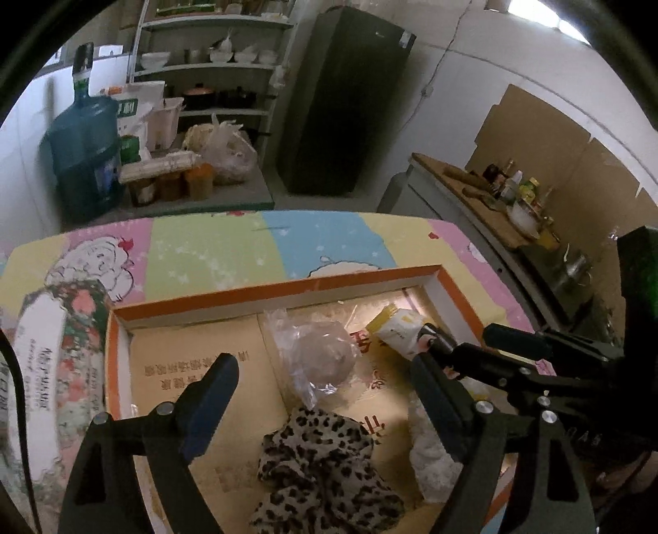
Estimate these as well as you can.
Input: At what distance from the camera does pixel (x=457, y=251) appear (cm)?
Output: 35.0cm
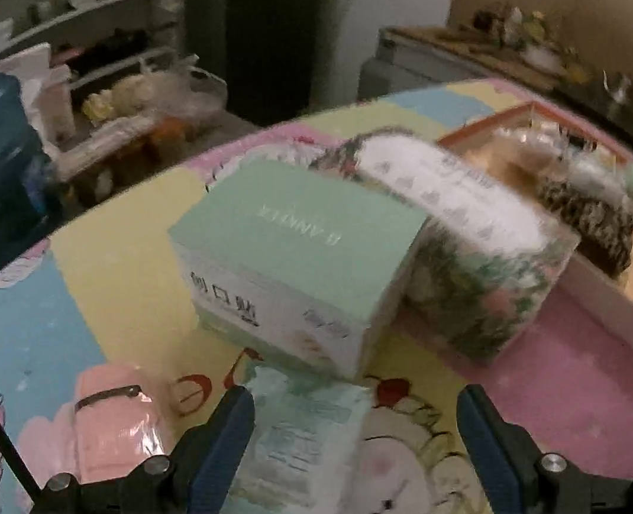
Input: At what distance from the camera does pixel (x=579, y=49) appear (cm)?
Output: 97.9cm
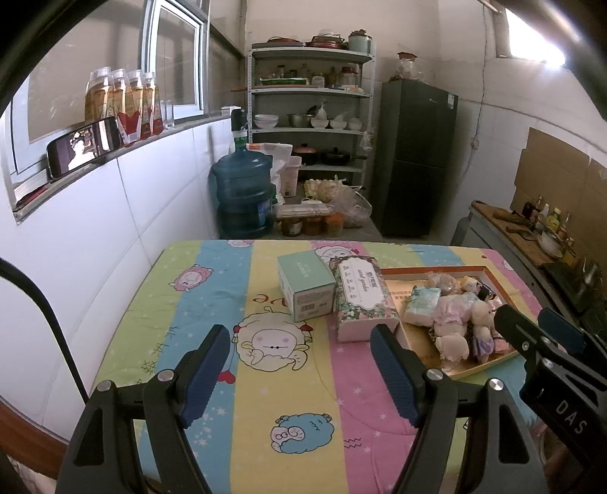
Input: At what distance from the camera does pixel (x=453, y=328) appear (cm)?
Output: 27.3cm
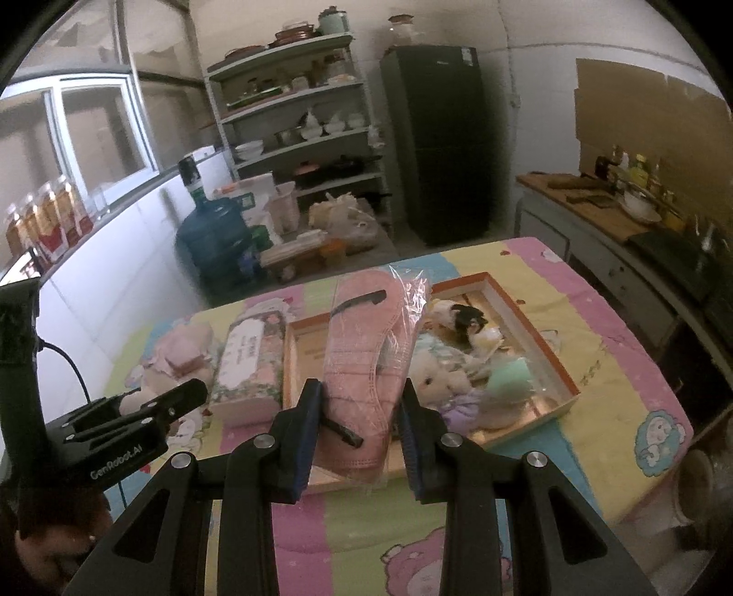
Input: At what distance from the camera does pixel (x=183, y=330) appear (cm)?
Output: 17.7cm
